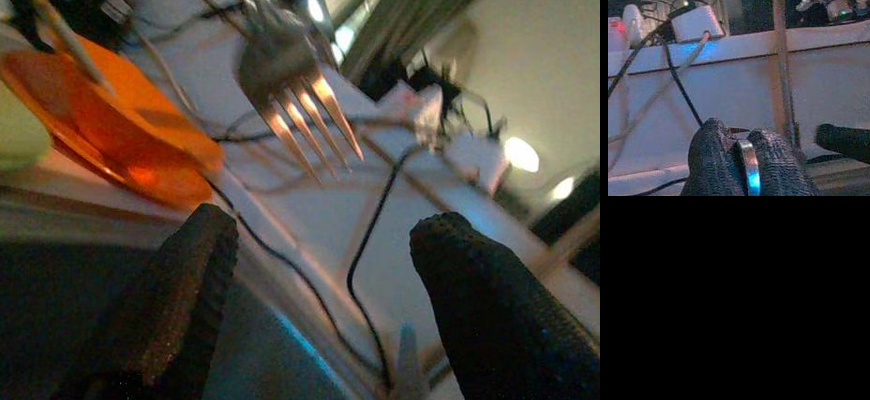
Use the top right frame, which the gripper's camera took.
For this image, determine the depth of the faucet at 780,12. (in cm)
54.5 cm.

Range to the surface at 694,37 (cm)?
54.4 cm.

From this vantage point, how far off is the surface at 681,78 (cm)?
58.1 cm.

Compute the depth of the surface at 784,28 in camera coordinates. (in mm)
555 mm.

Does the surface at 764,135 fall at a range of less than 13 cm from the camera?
Yes.

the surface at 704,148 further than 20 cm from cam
No.

